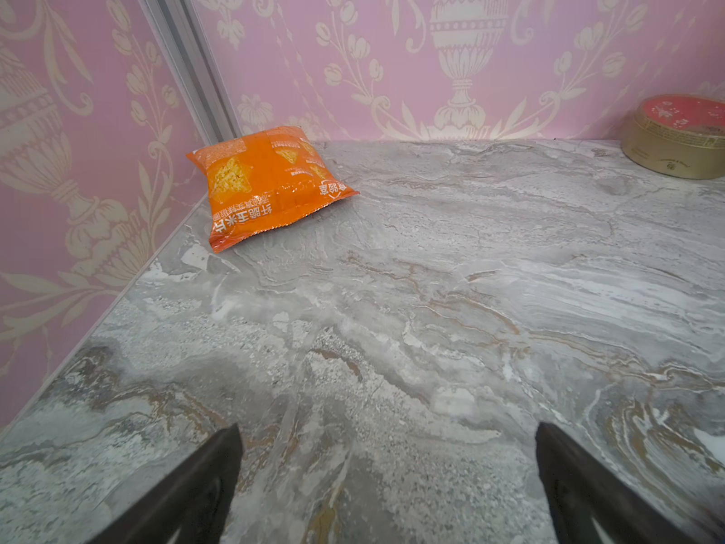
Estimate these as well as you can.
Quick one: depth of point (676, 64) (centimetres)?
Roughly 30 centimetres from the viewpoint.
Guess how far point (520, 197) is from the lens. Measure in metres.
0.28 metres.
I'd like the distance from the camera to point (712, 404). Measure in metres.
It's 0.15 metres away.
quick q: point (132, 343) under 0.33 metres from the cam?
Yes.
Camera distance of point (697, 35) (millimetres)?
Estimated at 286 millimetres.
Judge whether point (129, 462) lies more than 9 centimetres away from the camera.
Yes.
